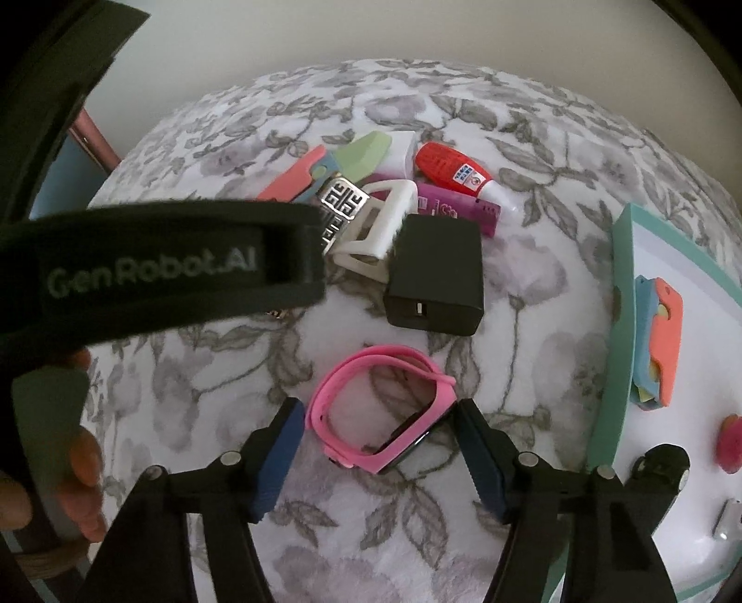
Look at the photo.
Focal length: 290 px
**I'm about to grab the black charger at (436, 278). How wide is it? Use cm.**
About 4.1 centimetres.

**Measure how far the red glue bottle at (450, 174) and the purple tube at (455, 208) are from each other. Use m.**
Somewhere around 0.029 metres.

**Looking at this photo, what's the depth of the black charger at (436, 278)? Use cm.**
I'd estimate 11.6 centimetres.

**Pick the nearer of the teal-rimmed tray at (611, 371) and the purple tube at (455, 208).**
Looks like the teal-rimmed tray.

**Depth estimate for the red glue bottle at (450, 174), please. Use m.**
It's 0.154 metres away.

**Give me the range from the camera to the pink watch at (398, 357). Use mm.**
127 millimetres or so.

